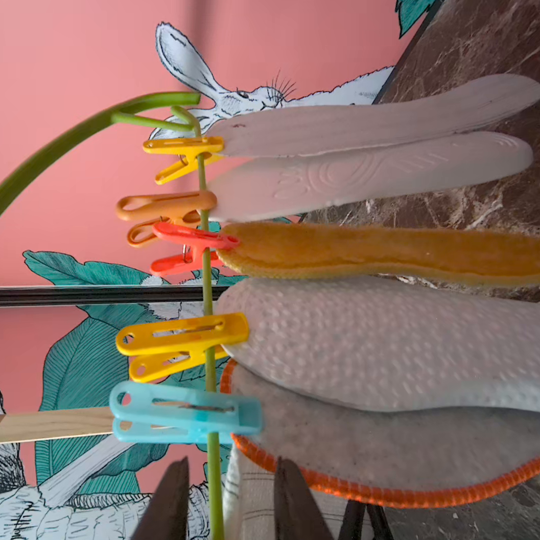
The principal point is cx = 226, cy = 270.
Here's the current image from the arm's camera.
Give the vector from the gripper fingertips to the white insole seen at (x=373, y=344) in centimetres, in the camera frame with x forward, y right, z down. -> (5.8, 6.5, -2.4)
